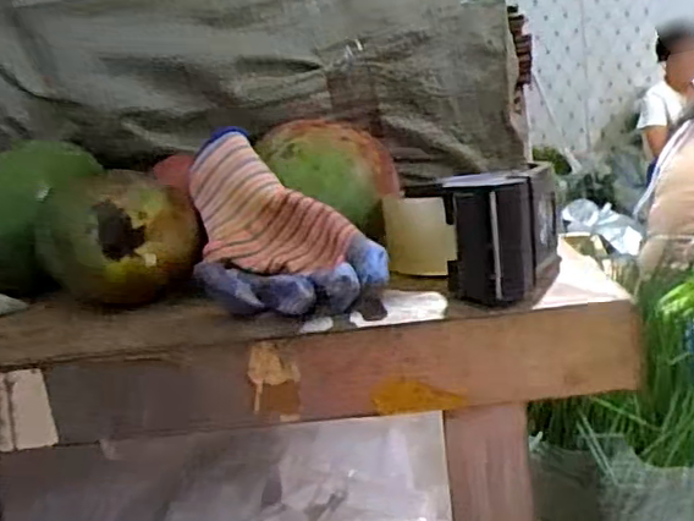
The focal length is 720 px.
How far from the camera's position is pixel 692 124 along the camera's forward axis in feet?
4.898

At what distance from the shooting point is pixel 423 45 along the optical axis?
55.2 centimetres

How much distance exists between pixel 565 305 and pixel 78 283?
346 mm

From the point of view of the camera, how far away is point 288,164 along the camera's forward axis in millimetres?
463

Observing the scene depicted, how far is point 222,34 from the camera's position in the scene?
0.569 m

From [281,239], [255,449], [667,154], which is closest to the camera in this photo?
[281,239]

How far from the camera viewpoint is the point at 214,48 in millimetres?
567

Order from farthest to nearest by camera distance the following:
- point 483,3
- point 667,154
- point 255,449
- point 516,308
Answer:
point 667,154
point 255,449
point 483,3
point 516,308

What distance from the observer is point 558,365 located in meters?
0.358

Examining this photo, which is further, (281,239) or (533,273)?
(281,239)

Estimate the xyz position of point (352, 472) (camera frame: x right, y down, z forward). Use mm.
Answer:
(6, 235, 797)

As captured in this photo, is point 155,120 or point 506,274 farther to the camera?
point 155,120

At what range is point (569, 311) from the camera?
35.0cm

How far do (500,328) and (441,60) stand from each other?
0.275 m

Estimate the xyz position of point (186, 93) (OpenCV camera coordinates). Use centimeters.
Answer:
(-12.7, -13.2, 57.2)

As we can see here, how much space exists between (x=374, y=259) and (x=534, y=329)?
89 millimetres

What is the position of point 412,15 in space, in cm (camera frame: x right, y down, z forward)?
(5.1, -19.0, 55.4)

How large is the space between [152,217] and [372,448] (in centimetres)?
50.9

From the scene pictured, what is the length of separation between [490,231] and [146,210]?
0.202 m

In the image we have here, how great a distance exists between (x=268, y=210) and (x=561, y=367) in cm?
19.1

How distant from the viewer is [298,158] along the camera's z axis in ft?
1.545

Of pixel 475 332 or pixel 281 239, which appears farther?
pixel 281 239

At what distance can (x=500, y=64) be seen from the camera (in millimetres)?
547
